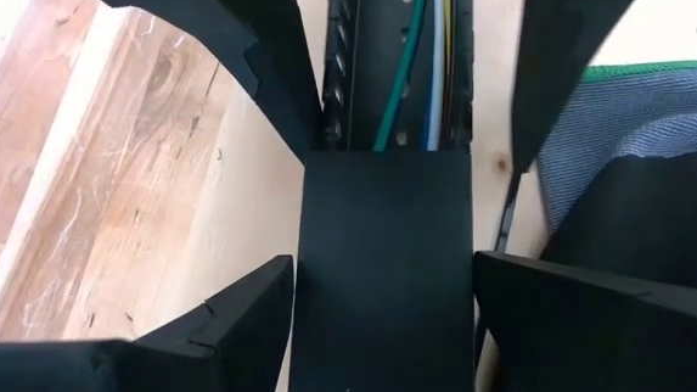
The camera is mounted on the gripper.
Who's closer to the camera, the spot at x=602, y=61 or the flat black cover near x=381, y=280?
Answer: The flat black cover near x=381, y=280
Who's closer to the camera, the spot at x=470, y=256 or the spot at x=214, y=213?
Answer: The spot at x=470, y=256
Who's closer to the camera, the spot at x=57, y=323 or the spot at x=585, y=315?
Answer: The spot at x=585, y=315
